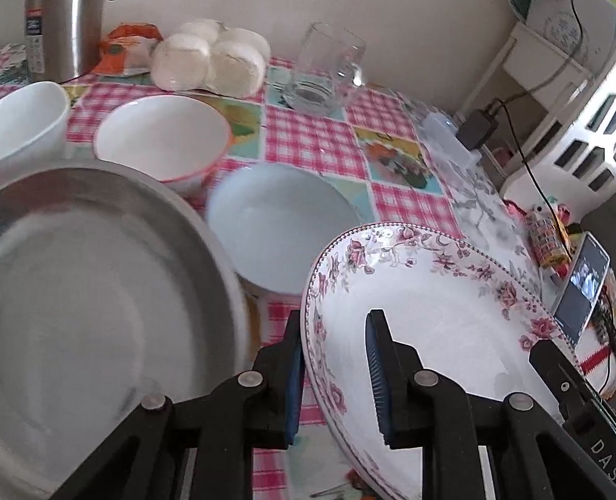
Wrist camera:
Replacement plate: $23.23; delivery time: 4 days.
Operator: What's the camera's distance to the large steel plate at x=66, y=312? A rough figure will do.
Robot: The camera is 152 millimetres from the large steel plate at x=66, y=312.
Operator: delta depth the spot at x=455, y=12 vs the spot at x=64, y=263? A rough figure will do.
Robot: 277 millimetres, approximately.
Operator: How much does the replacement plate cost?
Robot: It costs $23.23.
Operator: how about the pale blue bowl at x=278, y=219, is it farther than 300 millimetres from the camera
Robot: Nope.
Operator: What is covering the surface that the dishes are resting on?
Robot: The dishes rest on a patterned cloth with pink and white checks.
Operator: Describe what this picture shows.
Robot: Black gripper fingers are positioned around a plate with a floral rim, with bowls, a large metal dish and a glass mug nearby.
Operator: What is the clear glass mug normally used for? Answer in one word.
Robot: Drinking
